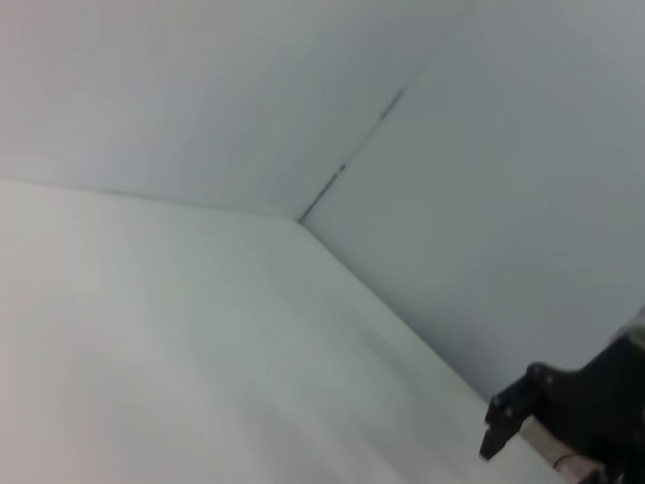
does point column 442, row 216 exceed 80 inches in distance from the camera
no
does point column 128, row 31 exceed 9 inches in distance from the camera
yes
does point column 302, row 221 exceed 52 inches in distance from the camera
no
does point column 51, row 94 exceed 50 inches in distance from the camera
no
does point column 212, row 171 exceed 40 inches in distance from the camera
no
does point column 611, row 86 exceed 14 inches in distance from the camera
yes
